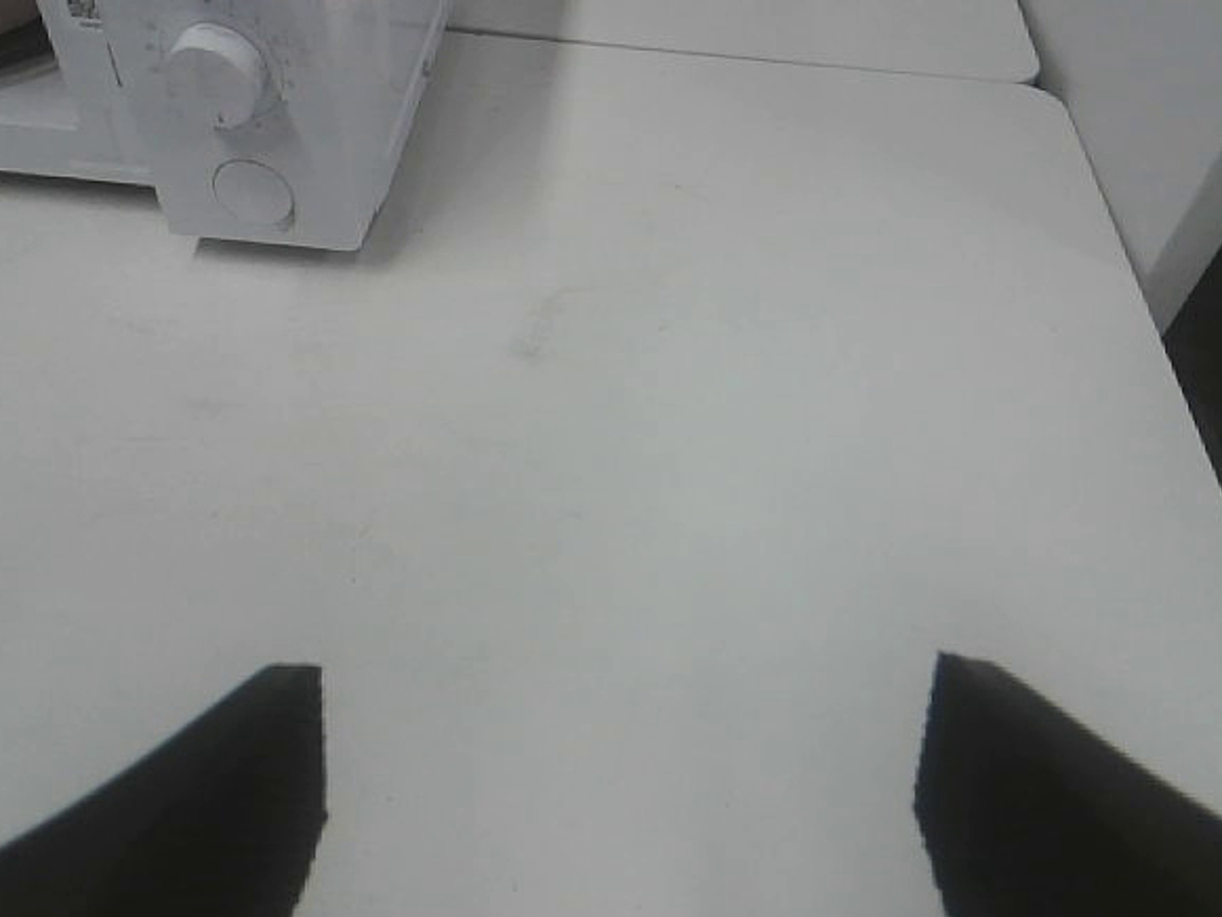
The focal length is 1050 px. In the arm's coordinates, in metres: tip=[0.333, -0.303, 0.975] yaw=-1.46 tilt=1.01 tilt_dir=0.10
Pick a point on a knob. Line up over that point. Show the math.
Knob: pixel (215, 76)
Where the gripper would land: below the image
Gap right in the image ≈ -0.156 m
Gap up in the image ≈ 0.337 m
Image right, in the arm's axes = (cos(yaw), sin(yaw)) = (cos(-1.46), sin(-1.46)) = (0.111, -0.994)
Image up, in the arm's axes = (-sin(yaw), cos(yaw)) = (0.994, 0.111)
Move = gap right × image right + gap up × image up = -0.156 × (0.111, -0.994) + 0.337 × (0.994, 0.111) = (0.318, 0.192) m
New position = tip + move = (0.333, -0.303) + (0.318, 0.192) = (0.651, -0.111) m
Distance to move = √(0.318² + 0.192²) = 0.371 m
Lined up before moving (within 0.02 m)? 0.371 ≥ 0.02, so no
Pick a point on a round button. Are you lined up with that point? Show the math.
Round button: pixel (253, 194)
Where the gripper would land: below the image
Gap right in the image ≈ -0.159 m
Gap up in the image ≈ 0.350 m
Image right, in the arm's axes = (cos(yaw), sin(yaw)) = (cos(-1.46), sin(-1.46)) = (0.111, -0.994)
Image up, in the arm's axes = (-sin(yaw), cos(yaw)) = (0.994, 0.111)
Move = gap right × image right + gap up × image up = -0.159 × (0.111, -0.994) + 0.350 × (0.994, 0.111) = (0.330, 0.197) m
New position = tip + move = (0.333, -0.303) + (0.330, 0.197) = (0.663, -0.106) m
Distance to move = √(0.330² + 0.197²) = 0.384 m
Lined up (within 0.02 m)? 0.384 ≥ 0.02, so no
